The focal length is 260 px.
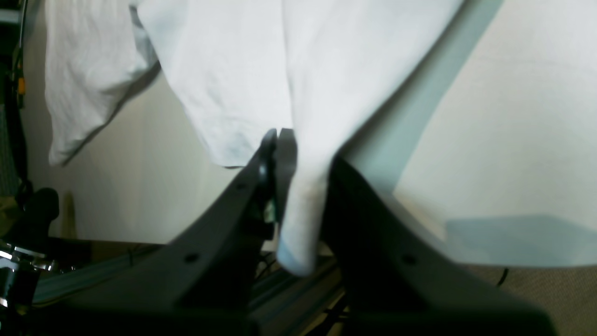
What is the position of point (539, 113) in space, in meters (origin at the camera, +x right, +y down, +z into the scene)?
(0.069, -0.016, 0.073)

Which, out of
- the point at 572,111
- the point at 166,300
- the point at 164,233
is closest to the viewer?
the point at 166,300

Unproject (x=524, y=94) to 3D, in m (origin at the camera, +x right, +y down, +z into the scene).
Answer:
(0.067, -0.022, 0.075)

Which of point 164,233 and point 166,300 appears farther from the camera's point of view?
point 164,233

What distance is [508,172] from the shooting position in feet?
0.258

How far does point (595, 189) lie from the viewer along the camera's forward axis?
67 mm

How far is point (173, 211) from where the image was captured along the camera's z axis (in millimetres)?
208

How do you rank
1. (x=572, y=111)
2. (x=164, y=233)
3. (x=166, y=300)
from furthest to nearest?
(x=164, y=233) > (x=572, y=111) > (x=166, y=300)

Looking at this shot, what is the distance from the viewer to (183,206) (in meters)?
0.198

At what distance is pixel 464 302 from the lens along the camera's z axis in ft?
0.156

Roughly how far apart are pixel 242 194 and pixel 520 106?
0.289ft

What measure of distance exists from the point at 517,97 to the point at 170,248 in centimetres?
10.6

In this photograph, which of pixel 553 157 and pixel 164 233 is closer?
pixel 553 157

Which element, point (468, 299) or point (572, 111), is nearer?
point (468, 299)

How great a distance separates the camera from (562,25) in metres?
0.069

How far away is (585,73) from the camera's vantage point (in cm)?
6.6

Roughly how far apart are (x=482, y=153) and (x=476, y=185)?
0.010 m

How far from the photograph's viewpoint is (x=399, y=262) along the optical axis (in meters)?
0.057

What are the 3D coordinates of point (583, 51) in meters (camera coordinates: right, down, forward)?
(0.076, -0.031, 0.067)

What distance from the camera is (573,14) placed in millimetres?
68
